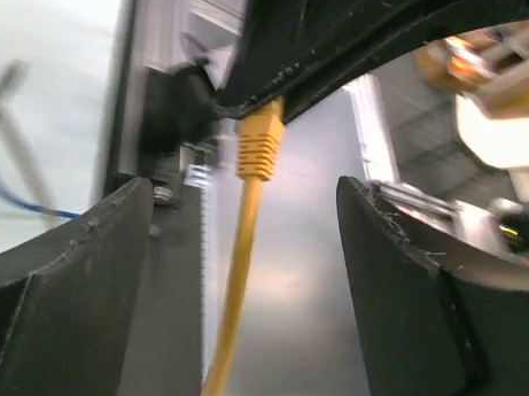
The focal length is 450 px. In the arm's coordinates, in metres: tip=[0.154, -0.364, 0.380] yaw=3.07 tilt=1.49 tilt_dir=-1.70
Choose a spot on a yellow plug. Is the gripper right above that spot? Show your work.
Yellow plug: pixel (261, 129)
Where the gripper would land: (242, 188)
Offset right in the image ~ 0.004 m
Offset up in the image ~ 0.023 m
Image right, in the arm's axes = (cos(yaw), sin(yaw)) = (cos(3.07), sin(3.07)) = (-0.997, 0.072)
Image up, in the arm's axes = (-sin(yaw), cos(yaw)) = (-0.072, -0.997)
Move = offset right * image right + offset up * image up = 0.004 * (-0.997, 0.072) + 0.023 * (-0.072, -0.997) = (-0.006, -0.023) m
Goal = tip + move = (0.154, -0.364) + (-0.006, -0.023) = (0.148, -0.387) m
Length of the move = sqrt((-0.006)**2 + (-0.023)**2) = 0.024 m
Lined up (within 0.02 m)? 0.024 >= 0.02, so no
